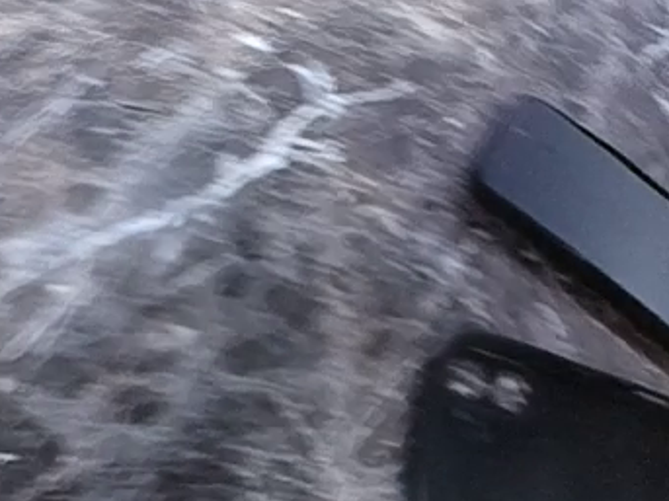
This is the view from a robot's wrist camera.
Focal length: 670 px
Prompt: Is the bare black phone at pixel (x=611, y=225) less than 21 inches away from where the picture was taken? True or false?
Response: True.

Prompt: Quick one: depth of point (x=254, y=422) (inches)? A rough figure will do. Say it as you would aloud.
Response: Eight inches.

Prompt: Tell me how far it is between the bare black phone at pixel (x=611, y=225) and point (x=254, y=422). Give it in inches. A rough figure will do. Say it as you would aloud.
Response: Seven inches.

